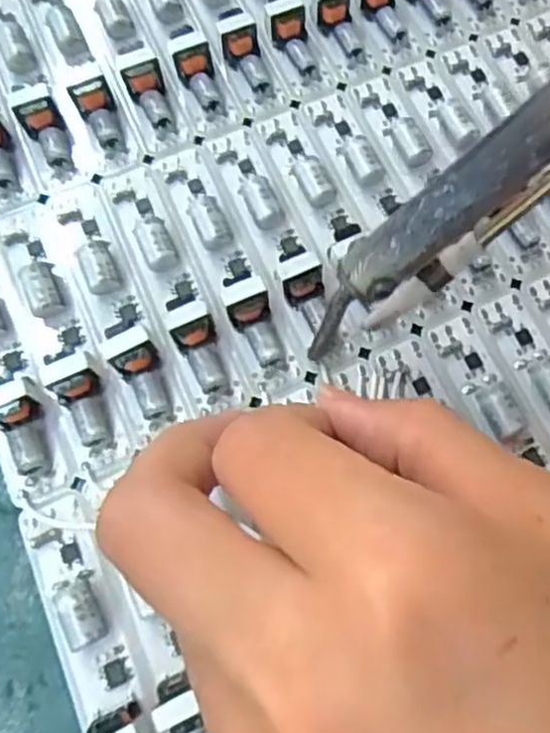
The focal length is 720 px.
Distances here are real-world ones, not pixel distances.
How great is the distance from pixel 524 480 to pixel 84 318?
0.376 ft

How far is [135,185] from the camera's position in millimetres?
199

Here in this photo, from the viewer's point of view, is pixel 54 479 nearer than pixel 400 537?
No

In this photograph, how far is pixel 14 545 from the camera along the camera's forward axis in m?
0.178

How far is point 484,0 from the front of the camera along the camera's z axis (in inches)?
8.11

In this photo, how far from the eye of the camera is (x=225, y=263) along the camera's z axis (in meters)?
0.192

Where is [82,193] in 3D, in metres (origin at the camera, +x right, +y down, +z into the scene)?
(-0.052, -0.048, 0.200)

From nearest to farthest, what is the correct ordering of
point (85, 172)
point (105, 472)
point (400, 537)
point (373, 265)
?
1. point (400, 537)
2. point (373, 265)
3. point (105, 472)
4. point (85, 172)

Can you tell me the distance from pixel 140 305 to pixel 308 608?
10.4 cm

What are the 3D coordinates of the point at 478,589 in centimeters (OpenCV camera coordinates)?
(2.8, 3.0, 10.1)

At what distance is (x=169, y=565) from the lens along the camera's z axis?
120mm

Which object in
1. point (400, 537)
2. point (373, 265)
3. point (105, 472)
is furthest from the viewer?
point (105, 472)

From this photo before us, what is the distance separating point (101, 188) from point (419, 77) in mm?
98

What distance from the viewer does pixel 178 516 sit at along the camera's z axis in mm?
125

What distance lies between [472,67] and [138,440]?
0.143 m

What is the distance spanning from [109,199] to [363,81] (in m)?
0.081

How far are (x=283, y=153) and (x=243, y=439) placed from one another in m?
0.102

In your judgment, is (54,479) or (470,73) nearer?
(54,479)

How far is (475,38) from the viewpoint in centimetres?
20.8

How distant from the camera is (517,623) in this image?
0.101 m

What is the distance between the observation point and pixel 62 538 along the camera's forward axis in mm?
176

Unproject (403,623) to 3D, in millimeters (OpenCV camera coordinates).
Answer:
(17, 33, 99)

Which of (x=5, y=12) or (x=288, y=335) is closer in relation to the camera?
(x=288, y=335)
